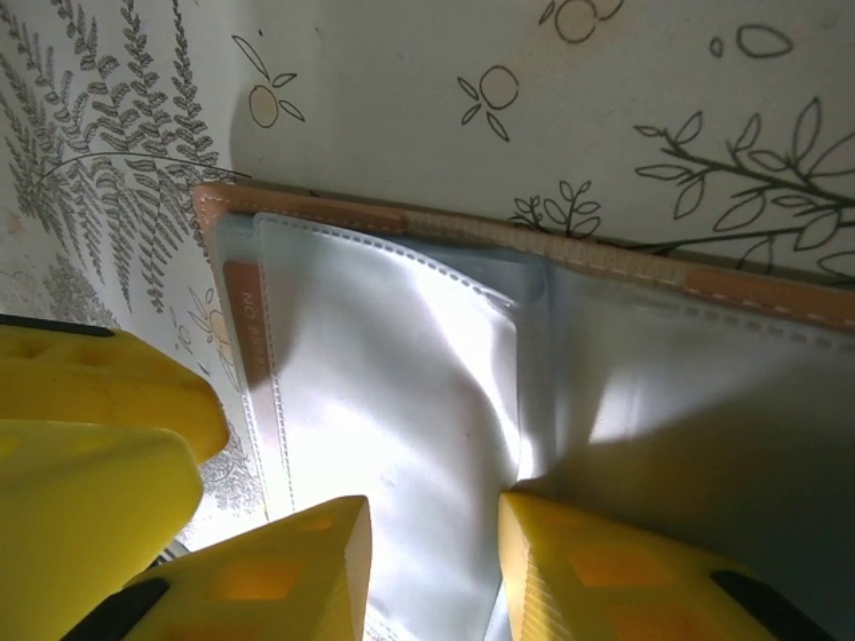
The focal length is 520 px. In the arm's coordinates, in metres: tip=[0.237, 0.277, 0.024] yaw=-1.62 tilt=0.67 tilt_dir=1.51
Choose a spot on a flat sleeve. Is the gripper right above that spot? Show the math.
Flat sleeve: at (388, 401)
Going straight down, the gripper lands at: (461, 495)
Gap right in the picture ≈ -0.017 m
Gap up in the picture ≈ 0.015 m
Picture right, in the arm's axes = (cos(yaw), sin(yaw)) = (cos(-1.62), sin(-1.62)) = (-0.049, -0.999)
Picture up, in the arm's axes = (-sin(yaw), cos(yaw)) = (0.999, -0.049)
Move = gap right × picture right + gap up × picture up = -0.017 × (-0.049, -0.999) + 0.015 × (0.999, -0.049) = (0.016, 0.016) m
Target = tip + move = (0.237, 0.277) + (0.016, 0.016) = (0.253, 0.293) m
Distance to move = √(0.016² + 0.016²) = 0.023 m
Lined up (within 0.02 m)? 0.023 ≥ 0.02, so no
